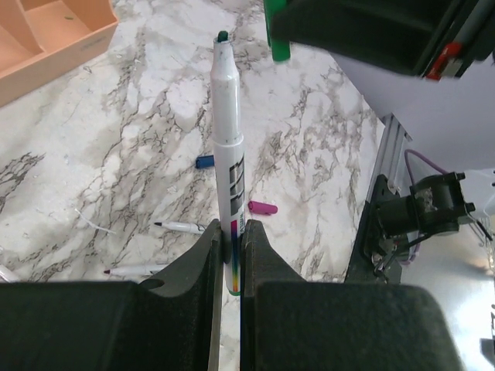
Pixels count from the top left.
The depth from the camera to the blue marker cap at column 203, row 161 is 13.3 inches.
